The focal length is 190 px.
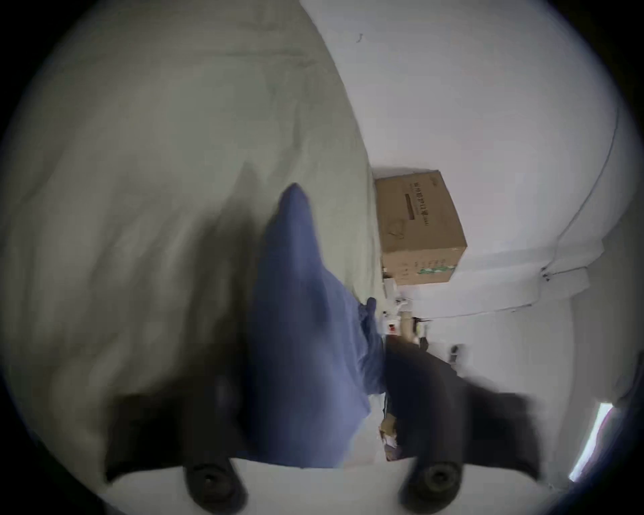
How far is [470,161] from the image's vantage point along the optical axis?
91.1cm

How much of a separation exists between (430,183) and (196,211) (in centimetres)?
133.7

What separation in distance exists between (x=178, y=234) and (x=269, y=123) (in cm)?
13.6

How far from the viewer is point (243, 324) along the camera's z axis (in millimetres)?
111

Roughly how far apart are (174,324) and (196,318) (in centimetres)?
1.3

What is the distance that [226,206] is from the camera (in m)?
0.106

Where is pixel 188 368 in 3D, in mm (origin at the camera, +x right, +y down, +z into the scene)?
(-66, 54, 68)

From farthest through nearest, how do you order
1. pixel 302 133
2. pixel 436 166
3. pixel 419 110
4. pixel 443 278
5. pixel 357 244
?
1. pixel 443 278
2. pixel 436 166
3. pixel 419 110
4. pixel 357 244
5. pixel 302 133

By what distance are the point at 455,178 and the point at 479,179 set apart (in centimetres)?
20.1

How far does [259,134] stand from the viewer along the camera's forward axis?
0.133 metres

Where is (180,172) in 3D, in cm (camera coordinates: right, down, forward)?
(-7.3, -4.4, 7.4)

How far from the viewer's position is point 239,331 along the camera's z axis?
10.5cm

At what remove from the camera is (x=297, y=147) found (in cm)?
19.5

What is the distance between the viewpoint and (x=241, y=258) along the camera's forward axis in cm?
11.7

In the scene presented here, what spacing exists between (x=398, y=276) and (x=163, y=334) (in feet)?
4.234

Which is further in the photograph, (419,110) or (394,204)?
(394,204)

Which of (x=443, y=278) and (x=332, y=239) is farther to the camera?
(x=443, y=278)

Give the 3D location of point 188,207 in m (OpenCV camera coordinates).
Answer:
(-0.069, -0.026, 0.081)

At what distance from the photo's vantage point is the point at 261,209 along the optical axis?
0.453 feet

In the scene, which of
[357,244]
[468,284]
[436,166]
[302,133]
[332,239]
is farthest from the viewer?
[468,284]

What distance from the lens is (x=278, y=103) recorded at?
0.159 meters

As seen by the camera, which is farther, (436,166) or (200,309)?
(436,166)

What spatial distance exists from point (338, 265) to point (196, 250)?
0.780 feet
